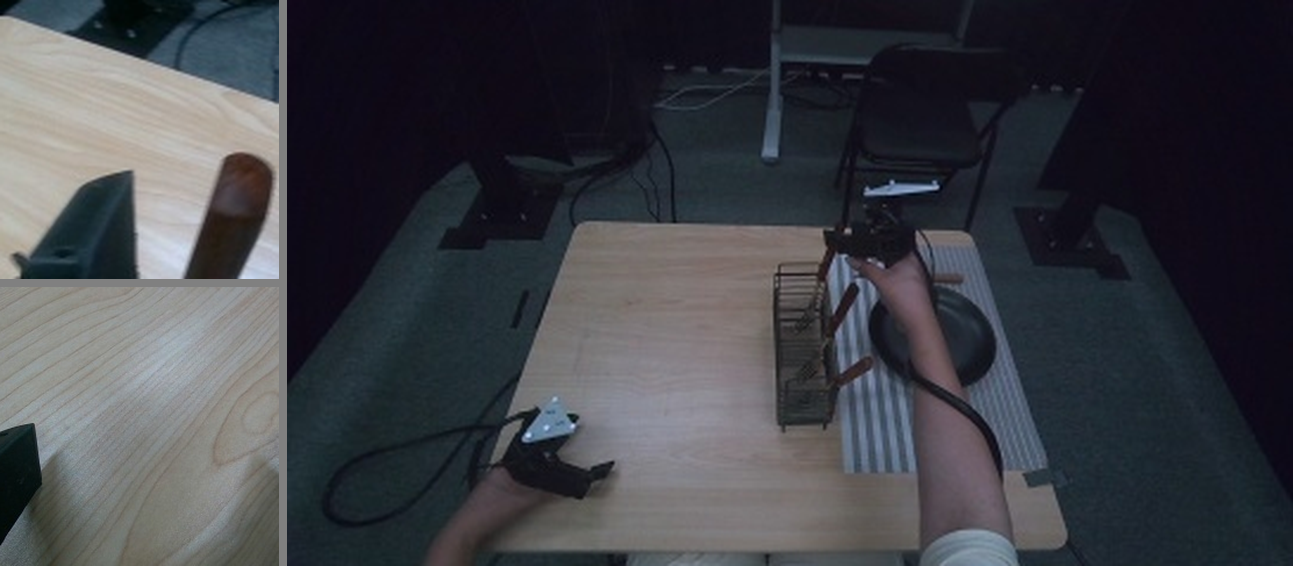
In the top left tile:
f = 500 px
larger camera distance the wooden utensil handle located at (208, 268) or pixel (31, 114) = pixel (31, 114)
pixel (61, 86) depth (from camera) (inches) = 19.1
nearer of pixel (111, 268) and pixel (208, 26) = pixel (111, 268)
estimated depth of pixel (116, 238) (inches) = 3.4
pixel (268, 61) distance to camera (inches) = 53.3
pixel (264, 181) z distance from camera (inches) = 3.3
line length the wooden utensil handle located at (208, 268) to pixel (208, 26) (inches) = 58.9
